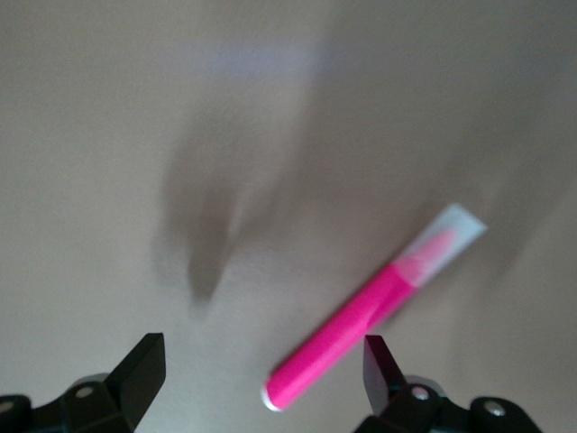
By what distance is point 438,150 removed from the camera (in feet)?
0.438

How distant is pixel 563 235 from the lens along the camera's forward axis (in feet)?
0.458

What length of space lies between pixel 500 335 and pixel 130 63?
196 mm

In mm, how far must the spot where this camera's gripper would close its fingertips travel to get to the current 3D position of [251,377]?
29

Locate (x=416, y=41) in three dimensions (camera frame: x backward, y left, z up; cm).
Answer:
(-12.2, -4.4, 6.2)

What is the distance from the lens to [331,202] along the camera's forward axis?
0.474 feet

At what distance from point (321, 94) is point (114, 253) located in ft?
0.386

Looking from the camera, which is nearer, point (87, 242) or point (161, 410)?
point (87, 242)

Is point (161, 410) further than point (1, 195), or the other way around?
point (161, 410)

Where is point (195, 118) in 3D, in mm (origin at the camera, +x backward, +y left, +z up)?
(-138, 38, 39)

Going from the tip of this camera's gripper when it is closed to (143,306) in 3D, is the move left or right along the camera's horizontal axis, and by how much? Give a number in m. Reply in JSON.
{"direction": "left", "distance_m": 0.062}

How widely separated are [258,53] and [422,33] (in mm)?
59

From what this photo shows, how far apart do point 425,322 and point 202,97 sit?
0.449ft

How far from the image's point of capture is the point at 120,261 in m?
0.164

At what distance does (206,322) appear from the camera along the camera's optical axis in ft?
0.560

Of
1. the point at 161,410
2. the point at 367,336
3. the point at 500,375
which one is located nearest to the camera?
the point at 367,336

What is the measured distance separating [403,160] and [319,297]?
2.78 inches

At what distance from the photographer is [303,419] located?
186mm

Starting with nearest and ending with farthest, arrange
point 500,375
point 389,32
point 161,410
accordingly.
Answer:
point 389,32, point 500,375, point 161,410

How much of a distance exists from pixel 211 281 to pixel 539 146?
0.146 meters

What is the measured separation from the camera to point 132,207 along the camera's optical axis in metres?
0.154

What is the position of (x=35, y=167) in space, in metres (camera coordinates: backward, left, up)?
(-0.151, 0.112, 0.022)

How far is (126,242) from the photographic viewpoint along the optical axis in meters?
0.160

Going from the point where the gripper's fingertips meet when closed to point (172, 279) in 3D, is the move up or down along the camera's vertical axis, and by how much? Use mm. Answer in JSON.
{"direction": "up", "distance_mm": 31}

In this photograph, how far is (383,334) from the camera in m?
0.163

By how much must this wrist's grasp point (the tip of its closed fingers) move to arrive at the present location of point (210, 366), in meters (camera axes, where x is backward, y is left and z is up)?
(-0.016, 0.031, -0.017)

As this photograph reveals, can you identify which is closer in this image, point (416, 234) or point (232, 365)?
point (416, 234)
